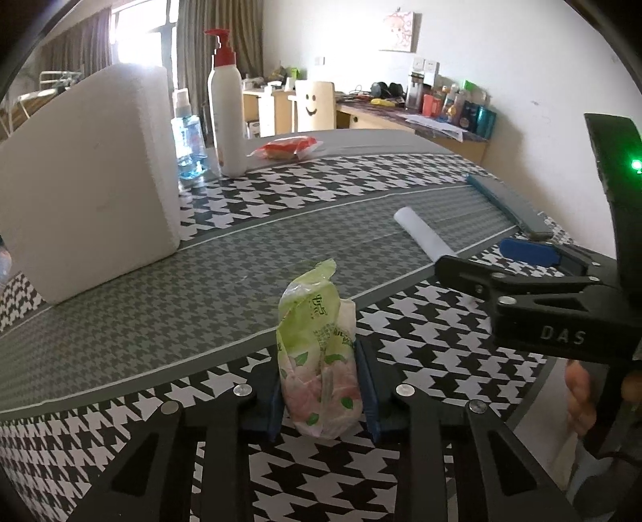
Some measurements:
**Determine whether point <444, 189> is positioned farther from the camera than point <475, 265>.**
Yes.

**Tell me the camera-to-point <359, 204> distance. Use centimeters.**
24 cm.

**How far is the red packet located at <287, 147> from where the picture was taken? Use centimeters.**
30 cm.

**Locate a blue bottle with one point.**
<187, 141>

